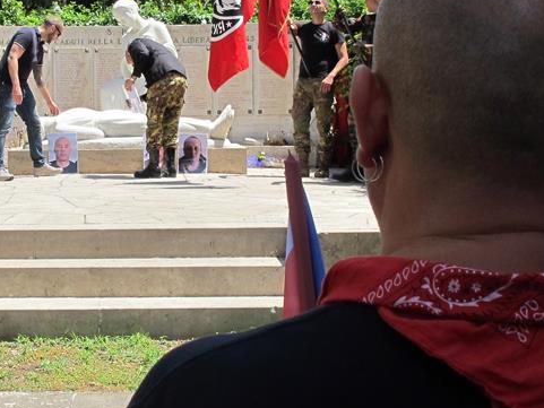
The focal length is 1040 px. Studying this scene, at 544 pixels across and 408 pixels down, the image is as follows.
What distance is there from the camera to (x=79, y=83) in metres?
17.8

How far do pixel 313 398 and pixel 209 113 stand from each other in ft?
56.4

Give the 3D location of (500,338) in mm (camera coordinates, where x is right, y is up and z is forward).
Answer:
(219, -130, 1018)

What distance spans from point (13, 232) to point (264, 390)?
655 cm

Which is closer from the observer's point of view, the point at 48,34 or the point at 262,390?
the point at 262,390

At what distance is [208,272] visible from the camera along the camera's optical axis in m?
6.99

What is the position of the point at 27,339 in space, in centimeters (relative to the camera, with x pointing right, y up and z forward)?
(-151, -84, 639)

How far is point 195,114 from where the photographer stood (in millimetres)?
18079

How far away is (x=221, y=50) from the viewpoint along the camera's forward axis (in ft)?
39.8

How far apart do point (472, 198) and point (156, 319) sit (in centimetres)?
557

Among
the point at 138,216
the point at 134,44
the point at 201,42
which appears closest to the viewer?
the point at 138,216

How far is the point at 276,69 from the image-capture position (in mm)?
11290

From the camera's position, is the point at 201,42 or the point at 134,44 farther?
the point at 201,42

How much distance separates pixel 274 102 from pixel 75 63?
3.50 m

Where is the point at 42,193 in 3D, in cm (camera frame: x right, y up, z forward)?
(-232, 10, 1047)

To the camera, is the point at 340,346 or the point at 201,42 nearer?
the point at 340,346

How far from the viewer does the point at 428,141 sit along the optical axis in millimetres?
1117

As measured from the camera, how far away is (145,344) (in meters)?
6.31

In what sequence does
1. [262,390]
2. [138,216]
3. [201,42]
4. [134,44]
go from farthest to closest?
[201,42]
[134,44]
[138,216]
[262,390]

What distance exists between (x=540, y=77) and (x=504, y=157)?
0.29 ft

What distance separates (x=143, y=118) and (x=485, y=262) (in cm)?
1413

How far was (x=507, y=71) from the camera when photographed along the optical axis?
1.07 meters

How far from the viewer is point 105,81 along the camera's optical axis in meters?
17.1
